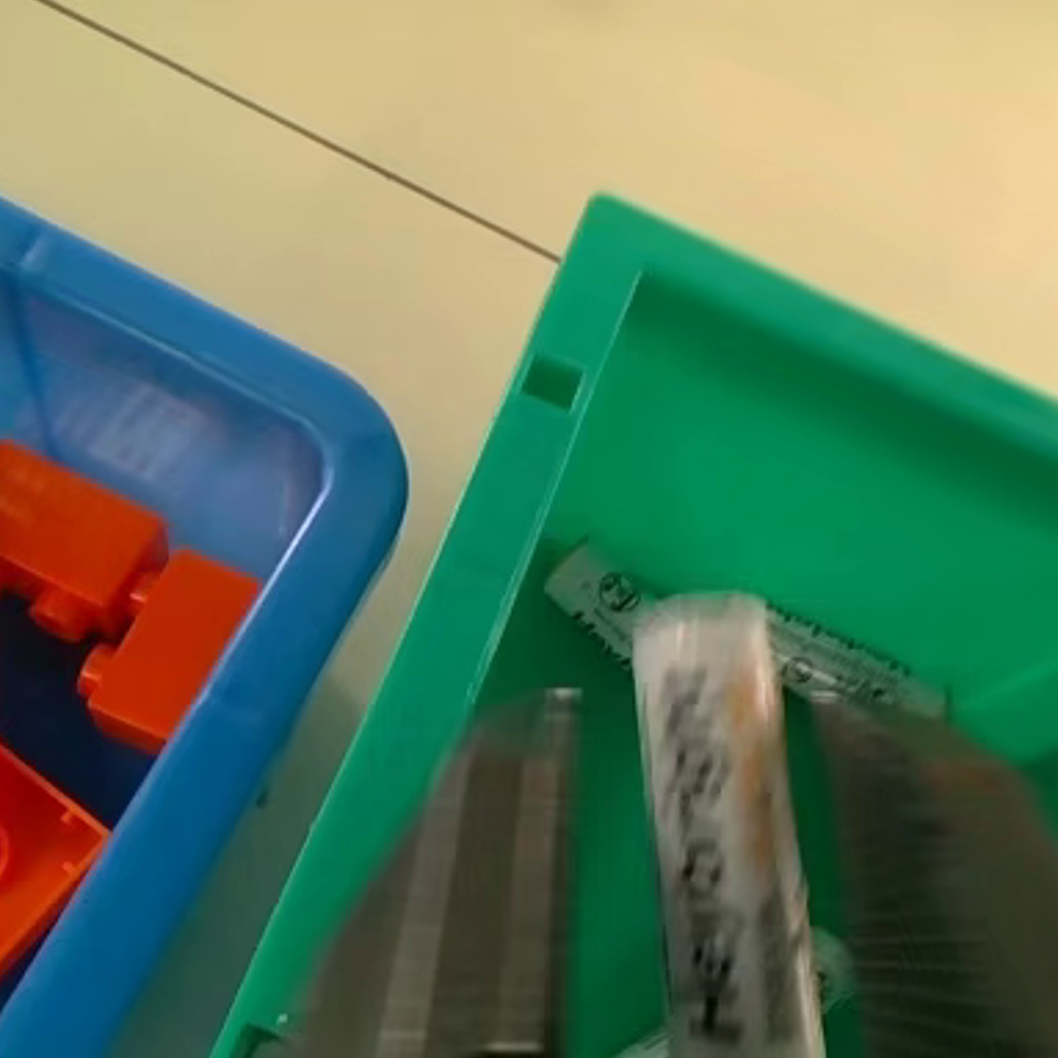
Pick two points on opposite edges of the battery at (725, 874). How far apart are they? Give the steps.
Actual span ≈ 1.3 cm
Endpoints: (662, 882), (799, 866)
Span in the image = √((799 - 662)² + (882 - 866)²) = 138 px
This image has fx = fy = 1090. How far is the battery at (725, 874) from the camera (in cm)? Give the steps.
Distance = focal length · actual span / span in the image = 1090 · 1.3 / 138 = 10.3 cm
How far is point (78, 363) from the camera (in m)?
0.163
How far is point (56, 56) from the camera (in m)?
0.245
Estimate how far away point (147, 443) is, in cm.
17.5
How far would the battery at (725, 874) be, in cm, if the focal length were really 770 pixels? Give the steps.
Distance = focal length · actual span / span in the image = 770 · 1.3 / 138 = 7.3 cm
